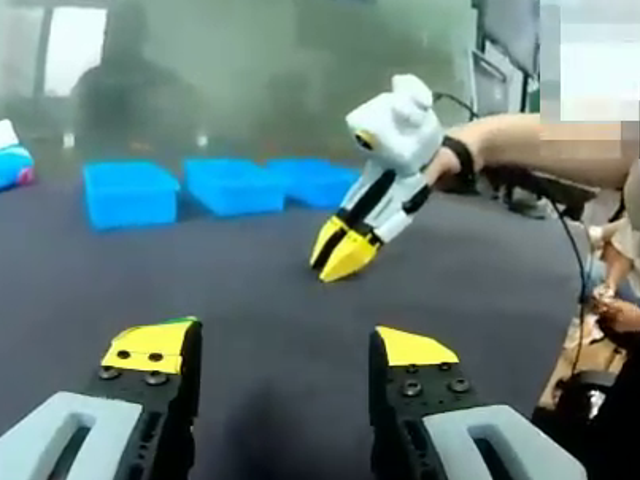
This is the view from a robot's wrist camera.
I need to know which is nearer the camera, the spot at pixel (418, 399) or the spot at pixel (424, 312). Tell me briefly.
the spot at pixel (418, 399)

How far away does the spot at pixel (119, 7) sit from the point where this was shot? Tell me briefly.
Estimated at 43.9 cm.

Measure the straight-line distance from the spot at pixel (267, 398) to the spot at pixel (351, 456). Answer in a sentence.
I'd say 6.1 cm.

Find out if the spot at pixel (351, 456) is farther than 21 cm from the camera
nope

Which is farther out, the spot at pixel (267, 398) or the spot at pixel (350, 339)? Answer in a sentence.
The more distant is the spot at pixel (350, 339).

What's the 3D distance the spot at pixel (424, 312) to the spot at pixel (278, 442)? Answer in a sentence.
I'd say 18.4 cm.

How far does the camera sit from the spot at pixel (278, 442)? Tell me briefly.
15.3 cm.

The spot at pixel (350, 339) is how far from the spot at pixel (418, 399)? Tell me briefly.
Roughly 17.7 cm in a straight line.

